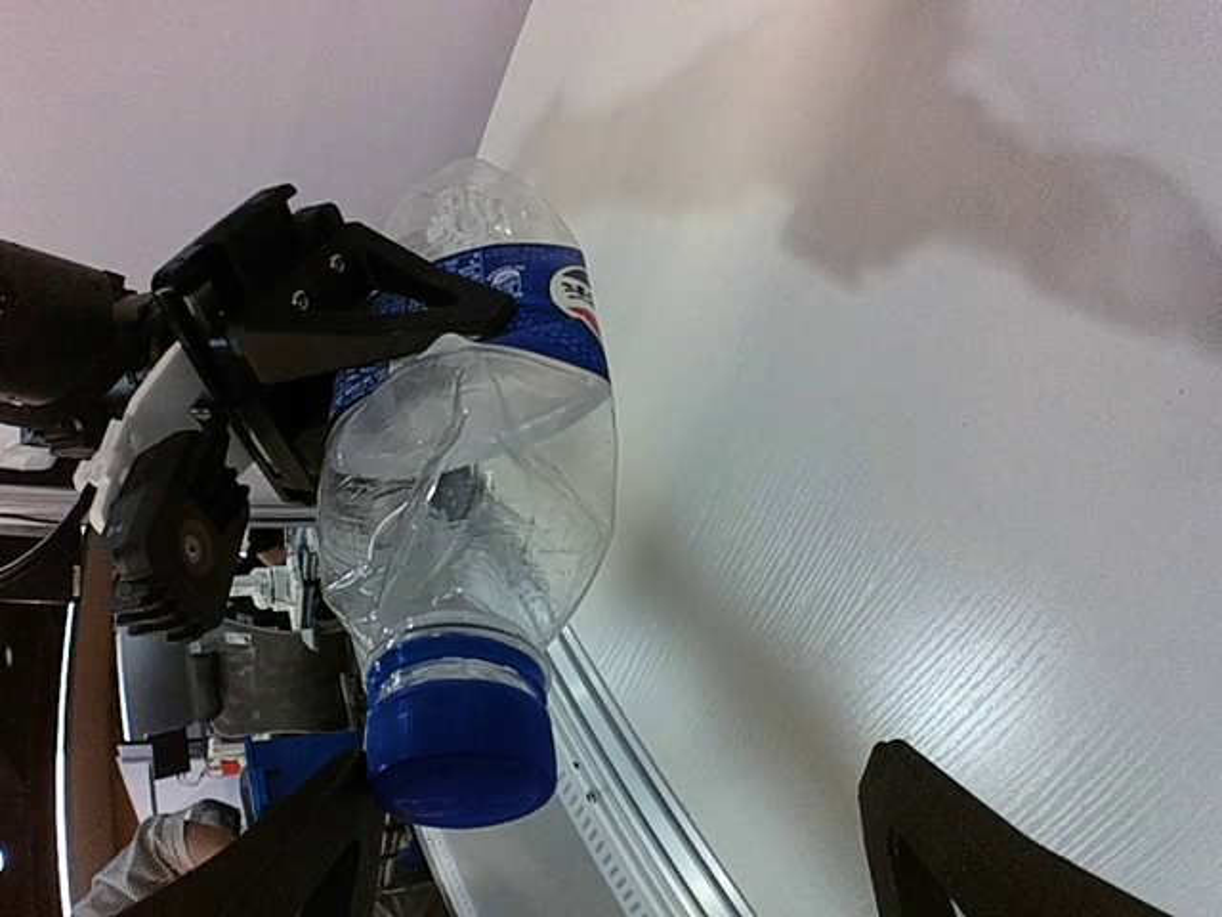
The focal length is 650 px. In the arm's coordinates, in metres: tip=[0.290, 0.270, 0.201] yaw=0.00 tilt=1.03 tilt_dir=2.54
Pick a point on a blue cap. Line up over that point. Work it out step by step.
Blue cap: at (461, 749)
Going straight down, the gripper lands at: (1037, 610)
Gap right in the picture ≈ -0.004 m
Gap up in the picture ≈ 0.011 m, after correcting for the viewing angle (in raw pixels, the point is below the landing spot)
Picture right, in the arm's axes = (cos(yaw), sin(yaw)) = (cos(0.00), sin(0.00)) = (1.000, 0.000)
Picture up, in the arm's axes = (-sin(yaw), cos(yaw)) = (0.000, 1.000)
Move = gap right × picture right + gap up × picture up = -0.004 × (1.000, 0.000) + 0.011 × (0.000, 1.000) = (-0.004, 0.011) m
Target = tip + move = (0.290, 0.270) + (-0.004, 0.011) = (0.286, 0.281) m
Length of the move = √((-0.004)² + 0.011²) = 0.012 m
Already lined up (within 0.02 m)? 0.012 < 0.02, so yes
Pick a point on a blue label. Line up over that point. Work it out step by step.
Blue label: at (554, 325)
Going straight down, the gripper lands at: (1037, 610)
Gap right in the picture ≈ -0.063 m
Gap up in the picture ≈ 0.093 m
Picture right, in the arm's axes = (cos(yaw), sin(yaw)) = (cos(0.00), sin(0.00)) = (1.000, 0.000)
Picture up, in the arm's axes = (-sin(yaw), cos(yaw)) = (0.000, 1.000)
Move = gap right × picture right + gap up × picture up = -0.063 × (1.000, 0.000) + 0.093 × (0.000, 1.000) = (-0.063, 0.093) m
Target = tip + move = (0.290, 0.270) + (-0.063, 0.093) = (0.227, 0.363) m
Length of the move = √((-0.063)² + 0.093²) = 0.112 m
Already lined up (within 0.02 m)? 0.112 ≥ 0.02, so no
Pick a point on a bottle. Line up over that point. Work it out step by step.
Bottle: at (468, 488)
Going straight down, the gripper lands at: (1037, 610)
Gap right in the picture ≈ -0.039 m
Gap up in the picture ≈ 0.049 m
Picture right, in the arm's axes = (cos(yaw), sin(yaw)) = (cos(0.00), sin(0.00)) = (1.000, 0.000)
Picture up, in the arm's axes = (-sin(yaw), cos(yaw)) = (0.000, 1.000)
Move = gap right × picture right + gap up × picture up = -0.039 × (1.000, 0.000) + 0.049 × (0.000, 1.000) = (-0.039, 0.049) m
Target = tip + move = (0.290, 0.270) + (-0.039, 0.049) = (0.251, 0.319) m
Length of the move = √((-0.039)² + 0.049²) = 0.063 m
Already lined up (within 0.02 m)? 0.063 ≥ 0.02, so no
